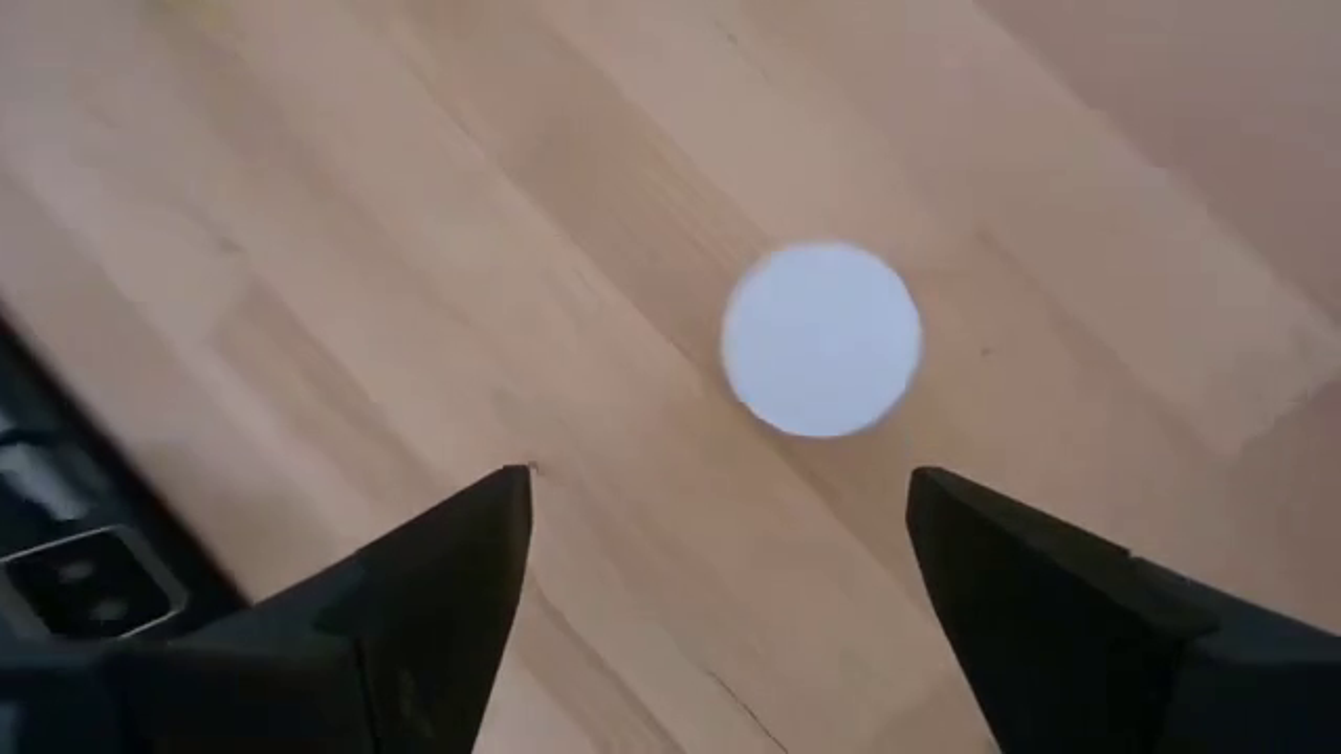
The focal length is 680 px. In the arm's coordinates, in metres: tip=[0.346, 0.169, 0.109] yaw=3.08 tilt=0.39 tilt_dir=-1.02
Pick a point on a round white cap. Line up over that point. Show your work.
Round white cap: pixel (822, 340)
Where the gripper would land: (785, 422)
Offset right in the image ≈ 0.012 m
Offset up in the image ≈ 0.026 m
Image right, in the arm's axes = (cos(yaw), sin(yaw)) = (cos(3.08), sin(3.08)) = (-0.998, 0.062)
Image up, in the arm's axes = (-sin(yaw), cos(yaw)) = (-0.062, -0.998)
Move = offset right · image right + offset up · image up = 0.012 · (-0.998, 0.062) + 0.026 · (-0.062, -0.998) = (-0.014, -0.025) m
Target = tip + move = (0.346, 0.169) + (-0.014, -0.025) = (0.332, 0.144) m
Distance to move = √((-0.014)² + (-0.025)²) = 0.029 m
Lined up before moving (within 0.02 m)? 0.029 ≥ 0.02, so no
